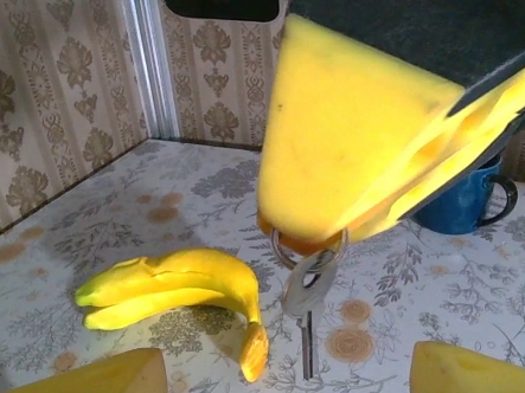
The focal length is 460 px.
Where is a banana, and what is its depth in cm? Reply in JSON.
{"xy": [139, 288], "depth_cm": 39.7}
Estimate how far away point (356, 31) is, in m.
0.08
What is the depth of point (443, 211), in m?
0.50
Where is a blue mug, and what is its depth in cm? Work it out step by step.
Position in the image: (455, 211)
Edge pixels: (432, 229), (510, 180)
Size in the image = √((510 − 432)² + (229 − 180)²) = 92 px
True size ≈ 9.9 cm
Depth = focal length × true size / size in the image = 460 × 9.9 / 92 = 49.5 cm
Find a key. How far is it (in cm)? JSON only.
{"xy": [305, 298], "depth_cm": 9.4}
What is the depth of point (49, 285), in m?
0.48
